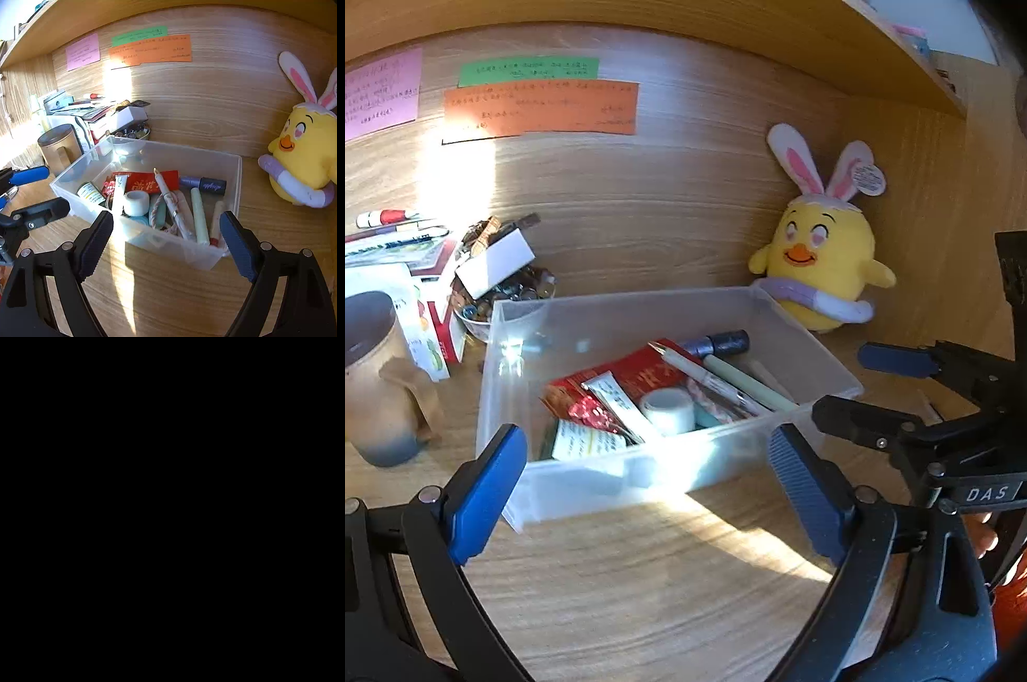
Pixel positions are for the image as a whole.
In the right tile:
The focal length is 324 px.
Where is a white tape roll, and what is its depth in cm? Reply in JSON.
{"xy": [669, 407], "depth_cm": 22.1}
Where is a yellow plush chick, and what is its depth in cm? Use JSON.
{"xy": [821, 261], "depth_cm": 33.0}
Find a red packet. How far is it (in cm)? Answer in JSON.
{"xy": [648, 375], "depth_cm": 27.0}
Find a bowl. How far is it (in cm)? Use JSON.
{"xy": [475, 320], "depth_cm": 27.0}
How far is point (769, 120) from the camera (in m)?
0.333
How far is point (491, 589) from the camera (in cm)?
13.4
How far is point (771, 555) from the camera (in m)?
0.170
